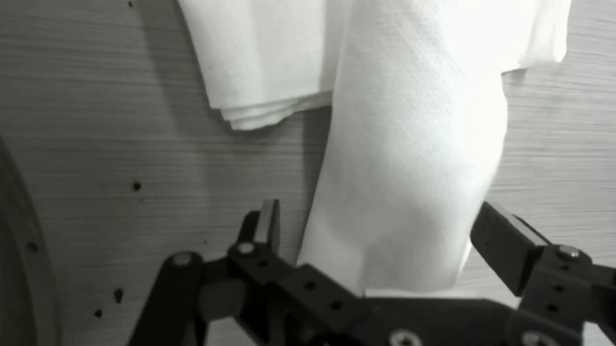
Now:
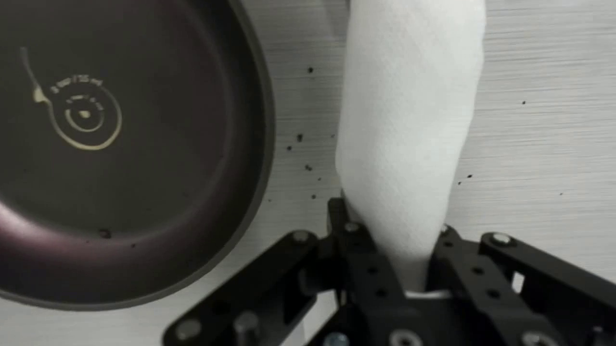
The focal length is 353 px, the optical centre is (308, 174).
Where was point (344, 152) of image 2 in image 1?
moved
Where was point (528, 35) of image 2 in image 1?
hidden
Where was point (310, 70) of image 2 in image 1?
[135, 185]
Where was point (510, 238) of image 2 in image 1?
on the gripper
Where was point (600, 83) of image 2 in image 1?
[533, 214]
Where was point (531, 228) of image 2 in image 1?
out of view
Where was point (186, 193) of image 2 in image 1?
out of view
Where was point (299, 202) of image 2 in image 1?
out of view
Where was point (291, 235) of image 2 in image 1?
on the gripper
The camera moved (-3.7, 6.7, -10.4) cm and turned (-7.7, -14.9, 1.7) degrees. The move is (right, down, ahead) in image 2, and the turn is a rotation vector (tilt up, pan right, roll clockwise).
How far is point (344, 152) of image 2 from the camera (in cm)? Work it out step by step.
Match in image 1: it moved, so can't triangulate
Depth ~ 13.8 cm
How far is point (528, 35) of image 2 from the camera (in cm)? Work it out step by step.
Match in image 1: hidden, so can't triangulate
Depth ~ 27.7 cm
